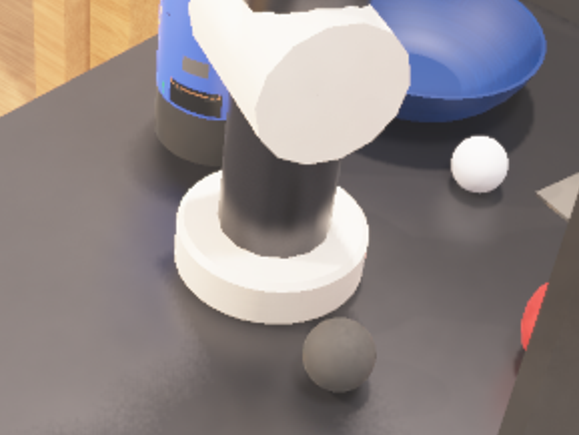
the ball at pixel (479, 165) depth from viewpoint (inches) ... 34
distance between the spot at pixel (285, 249) and the ball at pixel (479, 165) (inches) ... 7
depth to the spot at pixel (285, 249) (inches) ... 30
depth reading for the spot at pixel (325, 115) (inches) ... 27
the spot at pixel (107, 45)–the spot at pixel (335, 135) distance (inches) ... 56
the spot at pixel (275, 205) camera depth (inches) ... 29
the spot at pixel (507, 417)–the spot at pixel (293, 167) distance (inches) ... 14
